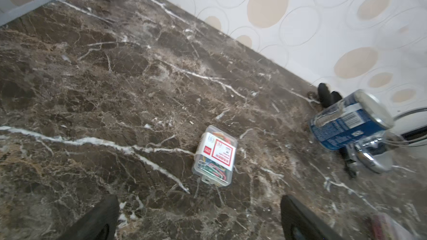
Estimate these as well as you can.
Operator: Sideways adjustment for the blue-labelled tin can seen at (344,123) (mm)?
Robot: About 298 mm right.
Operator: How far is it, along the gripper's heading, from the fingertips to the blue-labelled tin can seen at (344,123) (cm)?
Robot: It's 22.1 cm.
